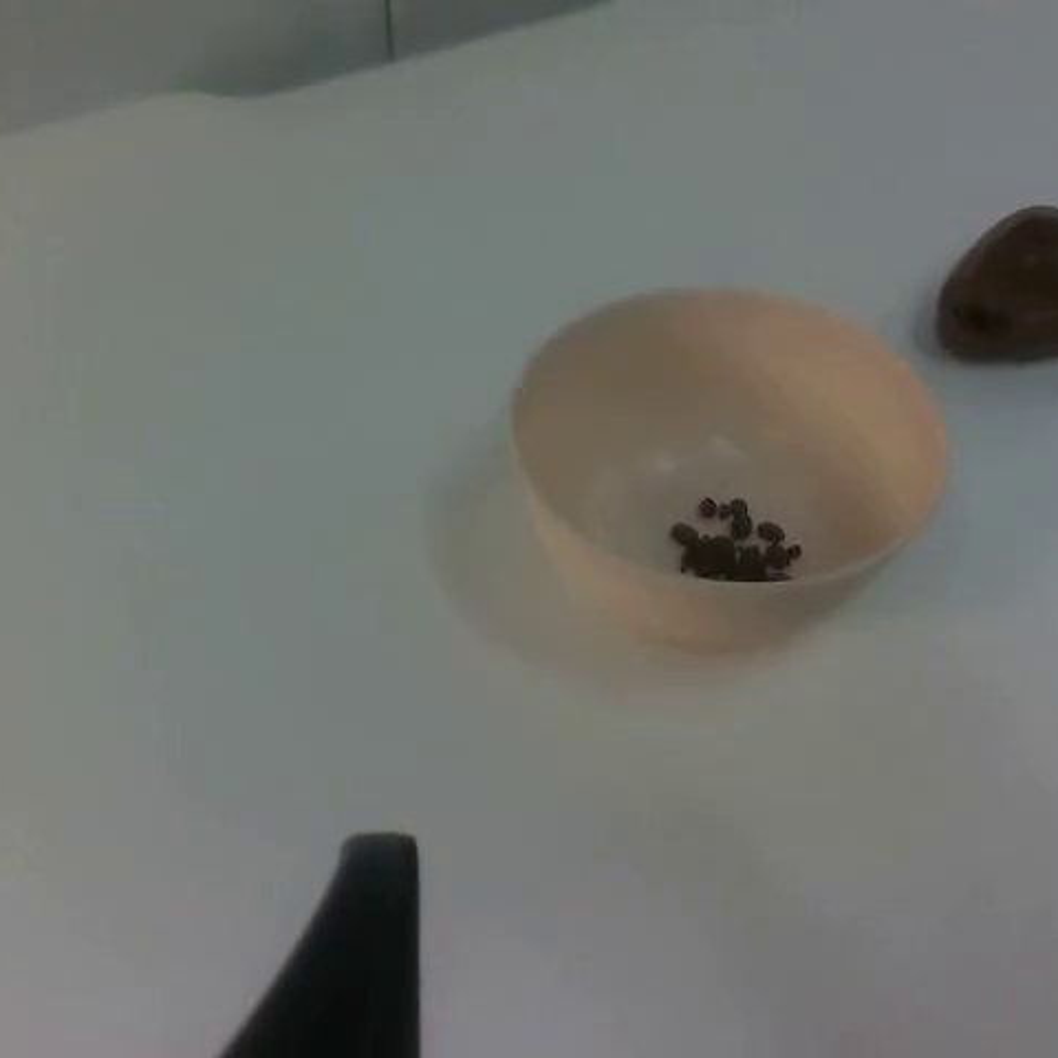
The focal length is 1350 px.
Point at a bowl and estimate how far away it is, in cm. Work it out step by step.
Position in the image: (732, 463)
Edges: (553, 562), (880, 344)
Size in pixels = √((880 − 553)² + (562 − 344)²) = 393 px
Actual size ≈ 14.1 cm
Distance = focal length × actual size ÷ size in pixels = 1350 × 14.1 ÷ 393 = 48.4 cm
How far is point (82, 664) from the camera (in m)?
0.49
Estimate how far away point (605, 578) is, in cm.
44.0
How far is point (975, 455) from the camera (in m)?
0.54
